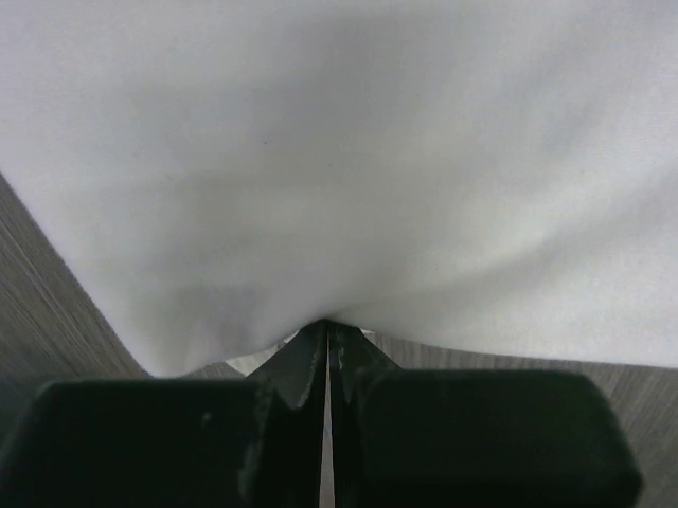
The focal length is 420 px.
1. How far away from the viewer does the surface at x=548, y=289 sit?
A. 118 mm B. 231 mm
A. 118 mm
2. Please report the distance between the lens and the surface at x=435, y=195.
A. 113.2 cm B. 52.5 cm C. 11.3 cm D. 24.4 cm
C. 11.3 cm
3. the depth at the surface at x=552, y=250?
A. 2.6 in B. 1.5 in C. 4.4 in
C. 4.4 in
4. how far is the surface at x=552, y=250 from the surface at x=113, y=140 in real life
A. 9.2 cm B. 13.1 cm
B. 13.1 cm
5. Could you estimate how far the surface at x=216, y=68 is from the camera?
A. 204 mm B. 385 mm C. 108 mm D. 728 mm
C. 108 mm
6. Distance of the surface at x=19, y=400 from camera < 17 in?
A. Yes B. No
A. Yes
